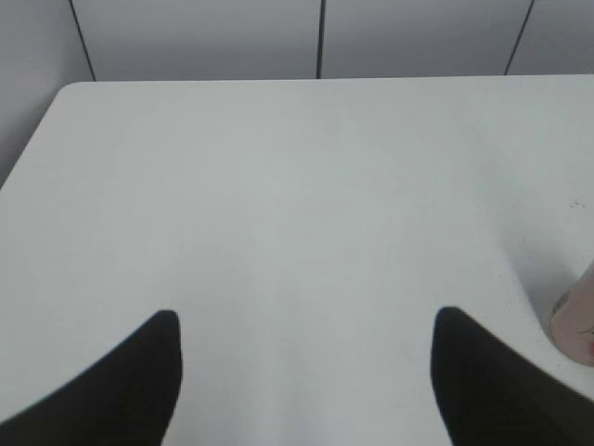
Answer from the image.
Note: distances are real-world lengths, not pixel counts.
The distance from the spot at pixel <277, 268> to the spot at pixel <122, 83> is 384 millimetres.
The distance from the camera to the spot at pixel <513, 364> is 87 millimetres.
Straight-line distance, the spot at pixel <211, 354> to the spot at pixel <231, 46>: 475 millimetres.
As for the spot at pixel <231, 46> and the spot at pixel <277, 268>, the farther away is the spot at pixel <231, 46>.
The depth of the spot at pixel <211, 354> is 350 millimetres.
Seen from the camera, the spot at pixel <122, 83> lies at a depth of 628 millimetres.
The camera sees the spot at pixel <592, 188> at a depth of 488 millimetres.
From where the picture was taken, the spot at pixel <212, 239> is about 431 millimetres away.
